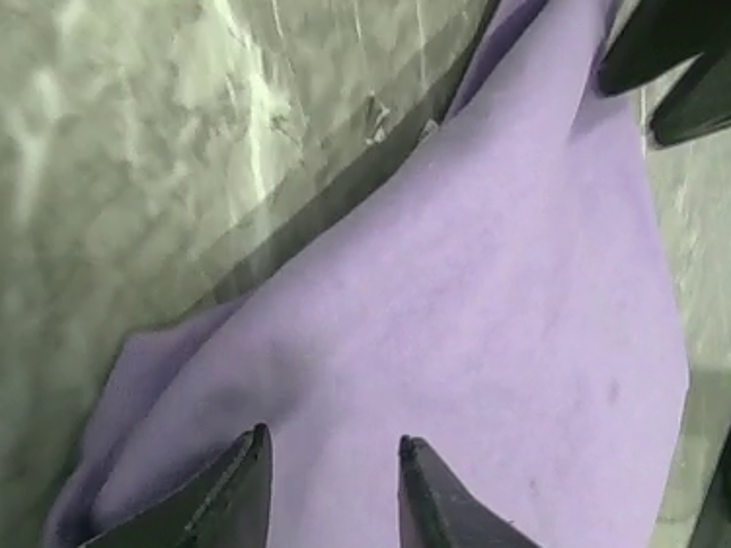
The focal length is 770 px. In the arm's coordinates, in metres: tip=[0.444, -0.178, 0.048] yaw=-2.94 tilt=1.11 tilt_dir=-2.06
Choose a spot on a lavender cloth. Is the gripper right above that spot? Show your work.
Lavender cloth: pixel (486, 314)
Going straight down, the gripper lands at: (223, 428)
Error right in the image ≈ 0.087 m
Error up in the image ≈ 0.022 m
Image right, in the arm's axes = (cos(yaw), sin(yaw)) = (cos(-2.94), sin(-2.94)) = (-0.980, -0.200)
Image up, in the arm's axes = (-sin(yaw), cos(yaw)) = (0.200, -0.980)
Move = error right × image right + error up × image up = 0.087 × (-0.980, -0.200) + 0.022 × (0.200, -0.980) = (-0.081, -0.039) m
Goal = tip + move = (0.444, -0.178) + (-0.081, -0.039) = (0.363, -0.217) m
Length of the move = √((-0.081)² + (-0.039)²) = 0.090 m
Lined up (within 0.02 m)? 0.090 ≥ 0.02, so no
